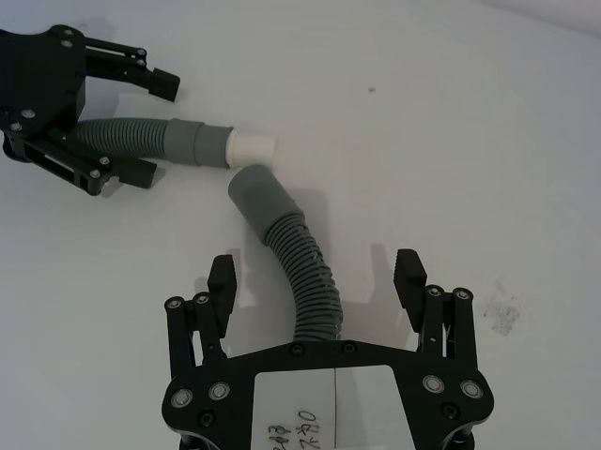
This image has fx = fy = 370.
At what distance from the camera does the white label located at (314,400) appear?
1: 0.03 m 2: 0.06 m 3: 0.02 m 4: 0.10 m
4
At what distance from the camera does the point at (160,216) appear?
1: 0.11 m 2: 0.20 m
2
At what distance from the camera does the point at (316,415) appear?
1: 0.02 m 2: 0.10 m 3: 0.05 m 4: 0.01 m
2
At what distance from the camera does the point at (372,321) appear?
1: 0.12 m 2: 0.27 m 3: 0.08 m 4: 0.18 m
4
